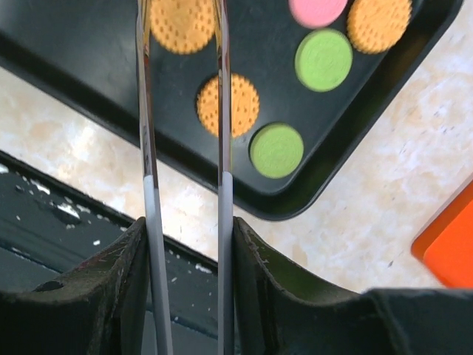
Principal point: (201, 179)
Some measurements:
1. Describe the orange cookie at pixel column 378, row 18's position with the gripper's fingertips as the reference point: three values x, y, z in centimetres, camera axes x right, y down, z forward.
(13.8, -14.2, 9.0)
